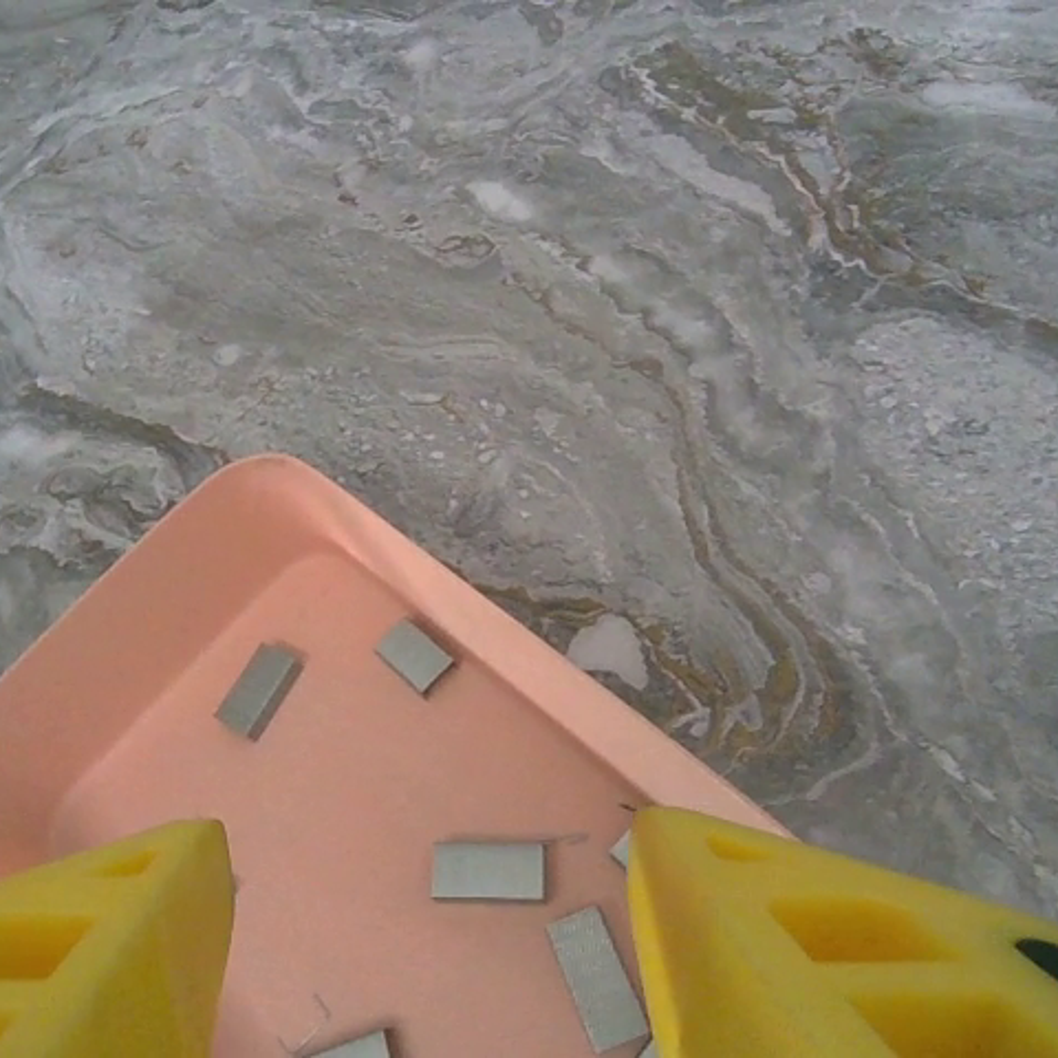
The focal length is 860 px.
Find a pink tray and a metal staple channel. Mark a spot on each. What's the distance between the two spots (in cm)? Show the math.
Pink tray: at (95, 743), depth ≈ 24.0 cm
Metal staple channel: at (580, 937), depth ≈ 18.3 cm
Offset in the image plane ≈ 12.8 cm
Depth offset = 24.0 − 18.3 = 5.7 cm
Total distance = √(offset in the image plane² + depth offset²) = √(12.8² + 5.7²) = 14.0 cm
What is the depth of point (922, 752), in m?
0.187
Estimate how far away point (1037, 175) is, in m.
0.252
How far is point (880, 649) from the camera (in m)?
0.200
